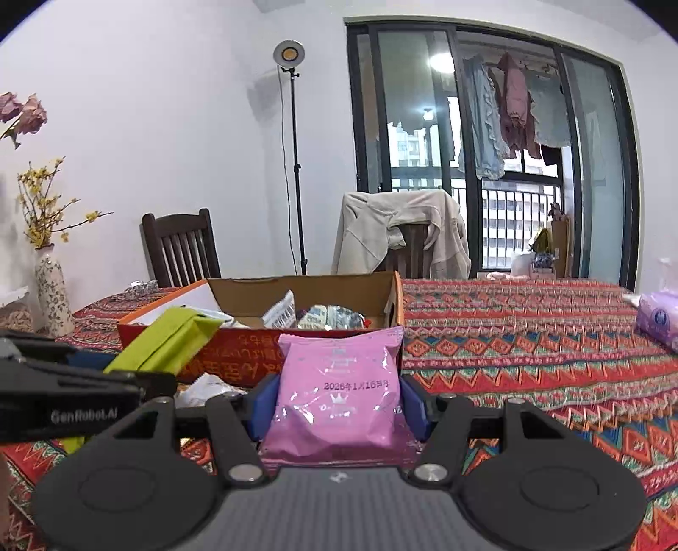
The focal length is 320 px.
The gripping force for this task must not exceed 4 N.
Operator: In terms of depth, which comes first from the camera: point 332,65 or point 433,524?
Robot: Point 433,524
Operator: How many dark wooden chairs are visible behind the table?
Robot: Two
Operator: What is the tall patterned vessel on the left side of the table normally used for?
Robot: Holding flowers
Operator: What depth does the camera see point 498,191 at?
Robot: 335.6 cm
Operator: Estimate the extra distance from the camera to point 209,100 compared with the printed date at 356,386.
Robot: 105.7 cm
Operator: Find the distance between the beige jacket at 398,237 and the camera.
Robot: 120.8 cm
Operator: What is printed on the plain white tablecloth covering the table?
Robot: The tablecloth is not plain white; it is mainly red with a multicoloured geometric pattern.
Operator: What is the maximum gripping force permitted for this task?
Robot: 4 N
